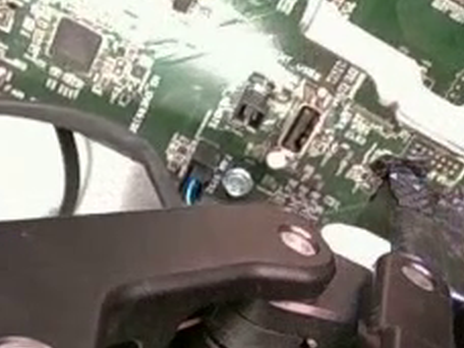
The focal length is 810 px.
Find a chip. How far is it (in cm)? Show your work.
Pixel: (76, 43)
Edges: (53, 36), (97, 58)
Size in the image = sqrt((97 - 53)^2 + (58 - 36)^2) = 49 px
Real size: about 1.2 cm
Distance from the camera = focal length * real size / size in the image = 810 * 1.2 / 49 = 19.8 cm
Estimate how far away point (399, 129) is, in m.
0.21
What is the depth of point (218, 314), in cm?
10.8
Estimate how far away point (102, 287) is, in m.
0.09
